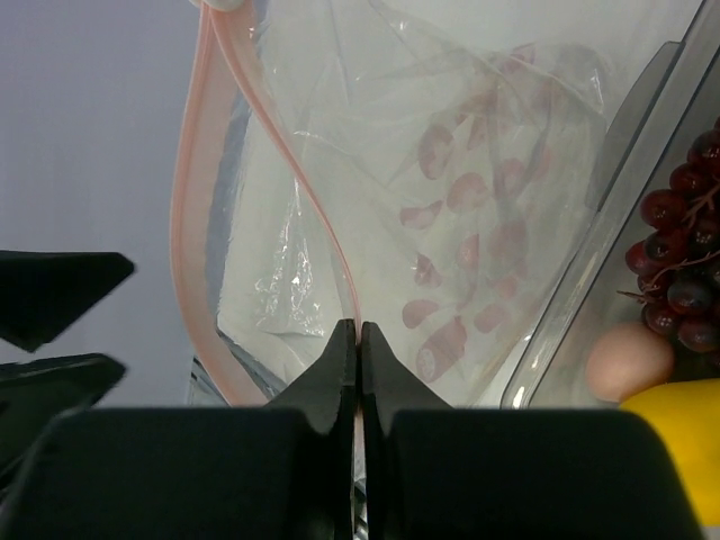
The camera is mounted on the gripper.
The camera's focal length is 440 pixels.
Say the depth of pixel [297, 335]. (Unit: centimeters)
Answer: 57.7 cm.
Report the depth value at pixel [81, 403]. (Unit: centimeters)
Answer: 16.1 cm.
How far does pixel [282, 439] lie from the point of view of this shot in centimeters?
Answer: 3.4 cm.
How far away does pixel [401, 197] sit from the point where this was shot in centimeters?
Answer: 45.8 cm.
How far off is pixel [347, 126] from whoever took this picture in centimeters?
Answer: 50.0 cm.
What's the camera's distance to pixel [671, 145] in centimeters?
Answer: 23.0 cm.
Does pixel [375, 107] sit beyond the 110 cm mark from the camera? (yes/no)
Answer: No.
